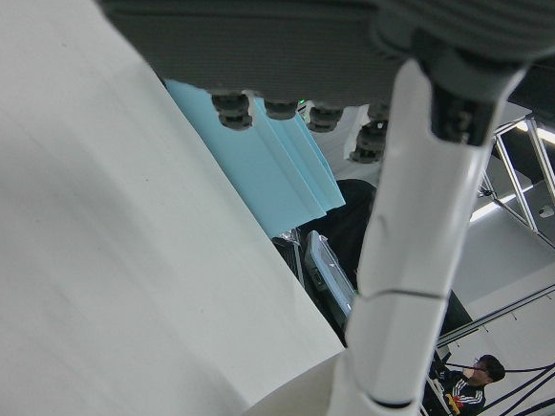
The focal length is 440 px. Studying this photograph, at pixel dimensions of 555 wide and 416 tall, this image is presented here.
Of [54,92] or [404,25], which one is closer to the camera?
[404,25]

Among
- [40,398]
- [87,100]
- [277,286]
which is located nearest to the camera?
[40,398]

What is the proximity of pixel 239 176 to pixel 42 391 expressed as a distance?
1.461 ft

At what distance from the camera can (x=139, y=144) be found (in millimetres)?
400

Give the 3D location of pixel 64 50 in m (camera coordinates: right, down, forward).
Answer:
(-0.174, -0.128, 0.361)

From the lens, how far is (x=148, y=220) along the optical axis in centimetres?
34.0

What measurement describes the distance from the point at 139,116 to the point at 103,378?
0.926 ft

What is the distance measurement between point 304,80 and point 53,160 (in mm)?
222

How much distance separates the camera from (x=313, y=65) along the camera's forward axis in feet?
0.318

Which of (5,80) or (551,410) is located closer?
(5,80)

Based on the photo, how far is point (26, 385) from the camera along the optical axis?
0.178 meters

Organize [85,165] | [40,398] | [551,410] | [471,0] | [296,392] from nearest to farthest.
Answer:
[471,0], [40,398], [296,392], [85,165], [551,410]

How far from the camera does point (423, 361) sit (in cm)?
12.6

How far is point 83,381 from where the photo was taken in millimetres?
206

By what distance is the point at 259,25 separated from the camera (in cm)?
8.8

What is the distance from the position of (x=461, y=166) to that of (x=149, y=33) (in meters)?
0.070

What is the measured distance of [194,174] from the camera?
19.22 inches

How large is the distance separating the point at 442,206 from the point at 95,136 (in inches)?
11.83

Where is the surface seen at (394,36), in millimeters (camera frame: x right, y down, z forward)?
(23, -33, 85)

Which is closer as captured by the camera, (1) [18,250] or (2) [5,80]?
(1) [18,250]

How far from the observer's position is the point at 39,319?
201mm

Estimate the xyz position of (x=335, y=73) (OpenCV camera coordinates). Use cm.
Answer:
(1.3, -3.0, 9.8)

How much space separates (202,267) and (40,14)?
0.792ft
